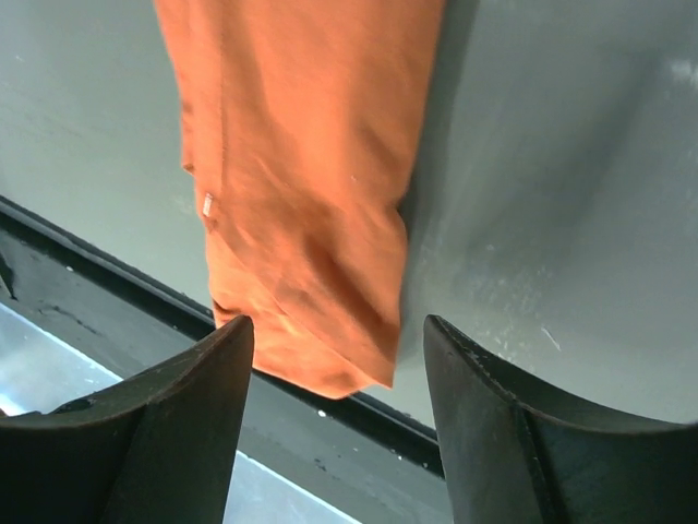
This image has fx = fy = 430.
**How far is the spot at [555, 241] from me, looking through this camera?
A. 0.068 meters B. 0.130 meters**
B

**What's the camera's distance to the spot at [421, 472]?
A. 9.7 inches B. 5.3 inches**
A

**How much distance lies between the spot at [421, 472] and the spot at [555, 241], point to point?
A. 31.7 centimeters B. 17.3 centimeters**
B

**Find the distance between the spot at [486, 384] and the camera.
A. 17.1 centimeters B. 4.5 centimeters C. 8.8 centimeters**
C

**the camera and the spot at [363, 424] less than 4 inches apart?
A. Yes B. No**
B

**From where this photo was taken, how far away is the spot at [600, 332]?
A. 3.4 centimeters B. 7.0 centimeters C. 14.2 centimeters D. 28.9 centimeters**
C

